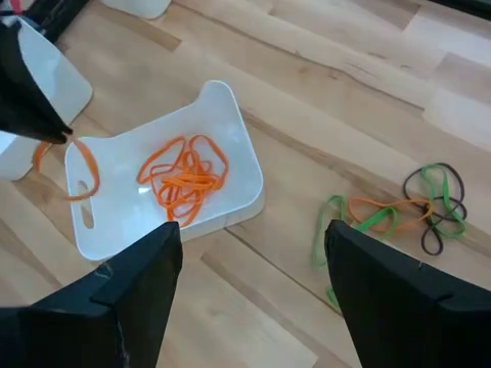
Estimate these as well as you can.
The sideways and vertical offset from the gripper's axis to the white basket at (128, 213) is 13.4 cm to the left and 12.3 cm down.
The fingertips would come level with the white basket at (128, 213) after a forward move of 27.6 cm.
